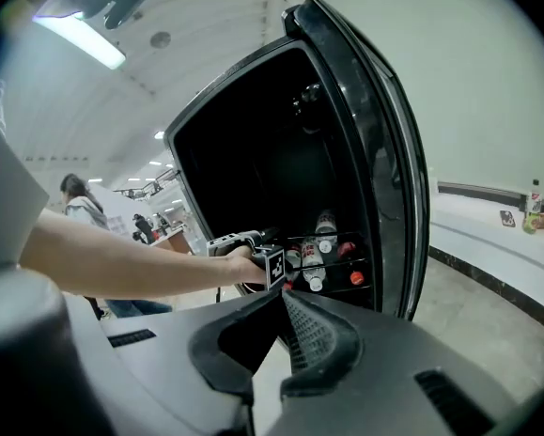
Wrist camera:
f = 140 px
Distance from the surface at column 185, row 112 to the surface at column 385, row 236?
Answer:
about 45.1 cm
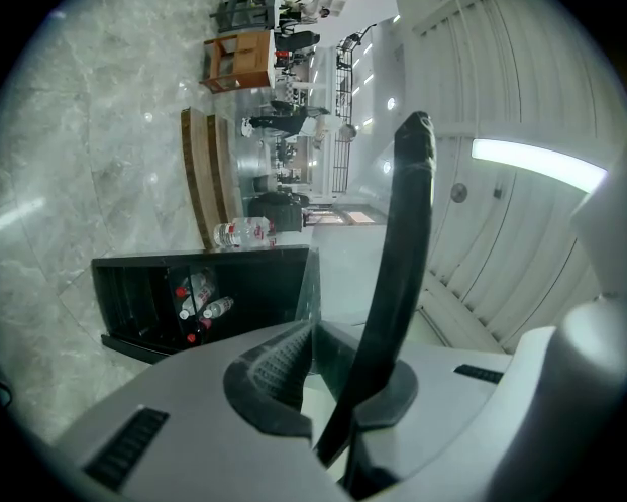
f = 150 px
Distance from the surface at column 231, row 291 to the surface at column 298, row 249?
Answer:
about 51.0 cm
